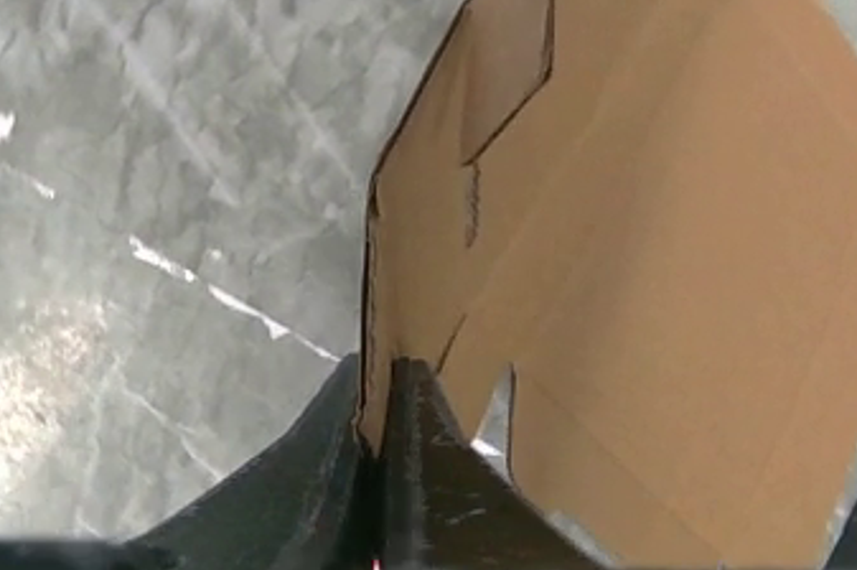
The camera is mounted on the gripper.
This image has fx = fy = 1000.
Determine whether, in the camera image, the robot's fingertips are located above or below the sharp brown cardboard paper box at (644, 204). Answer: below
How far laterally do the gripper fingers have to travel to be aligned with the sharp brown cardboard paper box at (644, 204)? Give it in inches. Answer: 2.4 inches to the right
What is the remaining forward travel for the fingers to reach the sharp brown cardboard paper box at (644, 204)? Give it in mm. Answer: roughly 97 millimetres
